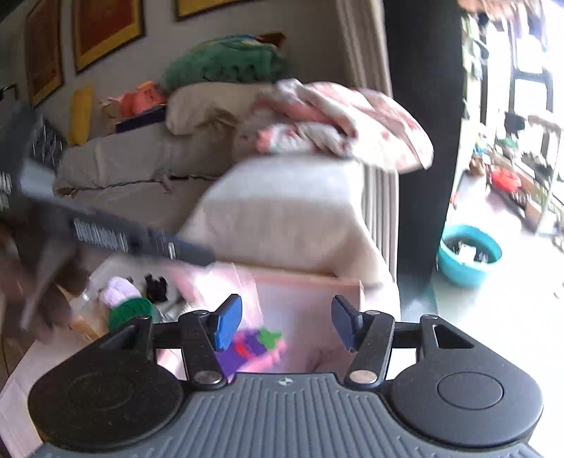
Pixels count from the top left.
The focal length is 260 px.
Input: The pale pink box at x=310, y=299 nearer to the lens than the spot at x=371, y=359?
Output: no
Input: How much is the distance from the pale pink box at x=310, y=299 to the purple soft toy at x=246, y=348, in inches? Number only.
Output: 4.2
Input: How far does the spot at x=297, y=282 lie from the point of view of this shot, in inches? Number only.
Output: 12.4
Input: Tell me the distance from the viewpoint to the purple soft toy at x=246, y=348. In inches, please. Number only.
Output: 10.0
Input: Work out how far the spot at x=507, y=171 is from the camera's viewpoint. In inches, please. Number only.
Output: 69.1
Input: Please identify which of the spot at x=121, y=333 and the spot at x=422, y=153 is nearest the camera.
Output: spot at x=121, y=333
